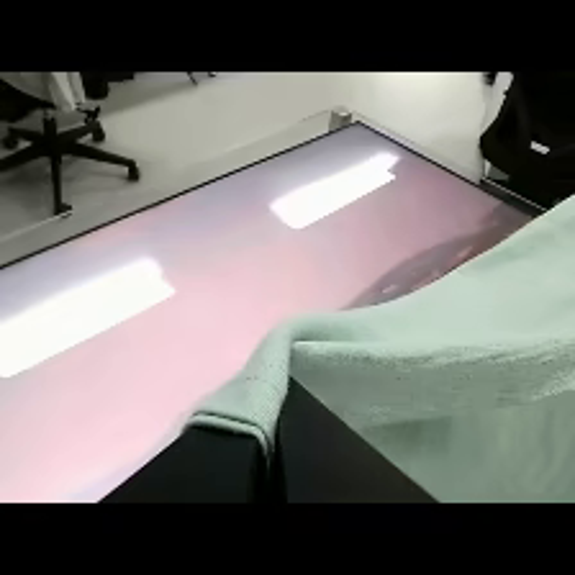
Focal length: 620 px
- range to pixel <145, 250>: 1.07 meters
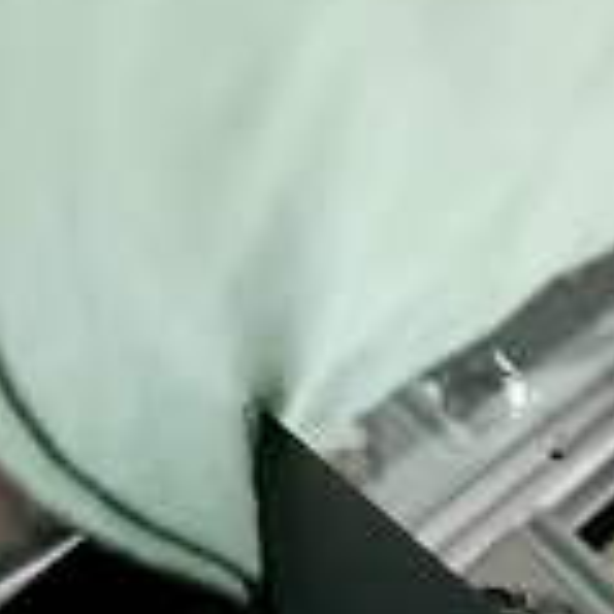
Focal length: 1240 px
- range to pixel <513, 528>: 0.45 meters
